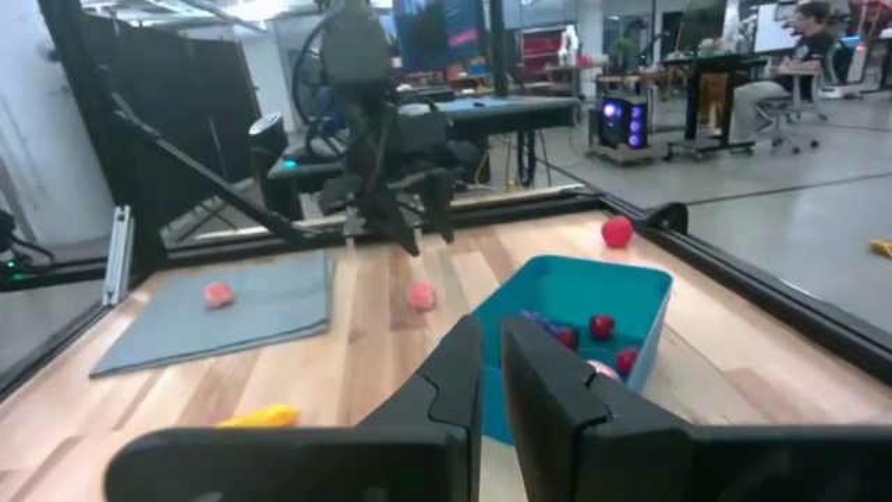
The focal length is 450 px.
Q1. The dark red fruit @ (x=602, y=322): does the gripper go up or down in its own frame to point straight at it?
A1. Go down.

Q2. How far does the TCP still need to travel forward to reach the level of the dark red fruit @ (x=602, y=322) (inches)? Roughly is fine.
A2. About 10 inches along the axis.

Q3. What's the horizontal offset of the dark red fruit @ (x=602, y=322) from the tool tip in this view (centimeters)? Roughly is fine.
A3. About 13 centimeters right.

